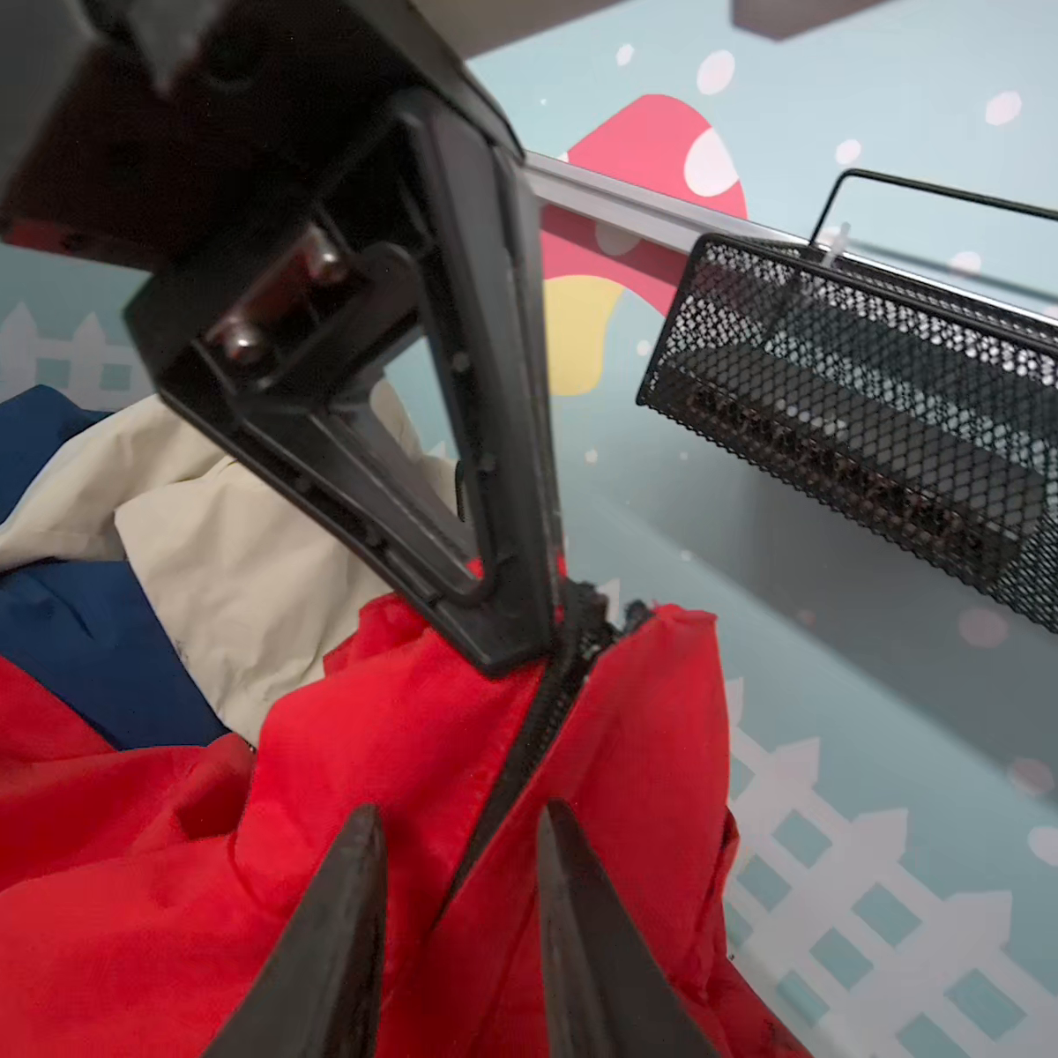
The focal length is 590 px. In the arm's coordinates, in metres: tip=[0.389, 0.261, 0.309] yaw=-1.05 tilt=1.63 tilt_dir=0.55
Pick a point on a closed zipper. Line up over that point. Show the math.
Closed zipper: pixel (537, 723)
Going straight down, the gripper lands at: (454, 876)
Error right in the image ~ 0.006 m
Error up in the image ~ 0.013 m
Image right, in the arm's axes = (cos(yaw), sin(yaw)) = (cos(-1.05), sin(-1.05)) = (0.498, -0.867)
Image up, in the arm's axes = (-sin(yaw), cos(yaw)) = (0.867, 0.498)
Move = error right * image right + error up * image up = 0.006 * (0.498, -0.867) + 0.013 * (0.867, 0.498) = (0.014, 0.001) m
New position = tip + move = (0.389, 0.261) + (0.014, 0.001) = (0.403, 0.262) m
Distance to move = sqrt(0.014**2 + 0.001**2) = 0.014 m
Lined up to begin with (within 0.02 m)? 0.014 < 0.02, so yes
